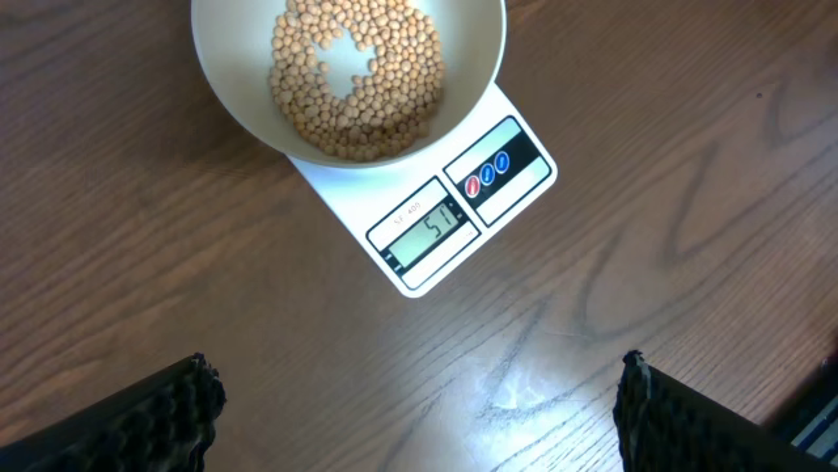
Along the hand's own axes, what displacement gets it to the bowl at column 237, row 105?
a: right: 99 mm; up: 35 mm; forward: 165 mm b: left: 99 mm; up: 35 mm; forward: 165 mm c: left: 99 mm; down: 35 mm; forward: 165 mm d: right: 99 mm; down: 35 mm; forward: 165 mm
b: left: 99 mm; up: 35 mm; forward: 165 mm
How far the fingers are from the scale at column 432, row 223?
a: 219 mm b: 105 mm
a: 219 mm
